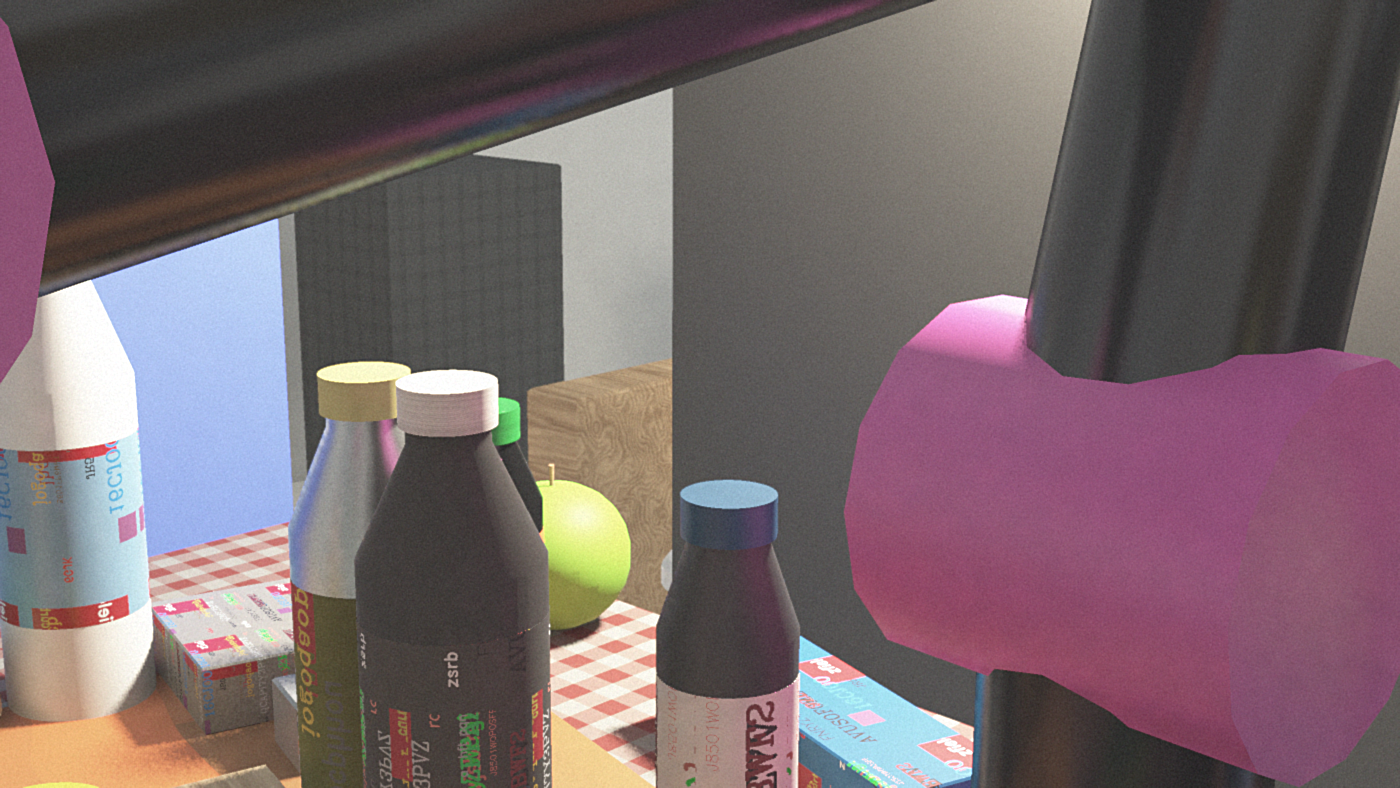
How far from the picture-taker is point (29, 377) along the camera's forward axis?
0.67 meters

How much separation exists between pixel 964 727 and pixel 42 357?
0.40 meters

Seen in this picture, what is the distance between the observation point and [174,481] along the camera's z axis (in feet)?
3.30

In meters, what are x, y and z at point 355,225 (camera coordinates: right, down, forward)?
(-0.558, -0.273, 2.783)

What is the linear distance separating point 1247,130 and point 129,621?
49.8 cm

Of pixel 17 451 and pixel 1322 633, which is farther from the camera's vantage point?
pixel 17 451

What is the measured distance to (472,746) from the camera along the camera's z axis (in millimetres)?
510

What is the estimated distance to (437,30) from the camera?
29.9 cm

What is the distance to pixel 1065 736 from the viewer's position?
44.1cm

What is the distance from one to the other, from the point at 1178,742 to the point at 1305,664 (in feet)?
0.12

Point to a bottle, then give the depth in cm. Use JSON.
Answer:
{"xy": [727, 648], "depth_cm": 51.7}

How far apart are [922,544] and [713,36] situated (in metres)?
0.16

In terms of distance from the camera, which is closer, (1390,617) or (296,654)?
(1390,617)

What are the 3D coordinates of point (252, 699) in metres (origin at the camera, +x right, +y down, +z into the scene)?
(-0.182, 0.124, 0.698)

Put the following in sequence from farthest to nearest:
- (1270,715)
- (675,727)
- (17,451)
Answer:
(17,451), (675,727), (1270,715)

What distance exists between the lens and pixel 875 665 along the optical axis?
1.11 m

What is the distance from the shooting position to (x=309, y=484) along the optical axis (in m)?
0.56

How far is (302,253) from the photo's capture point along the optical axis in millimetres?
2904
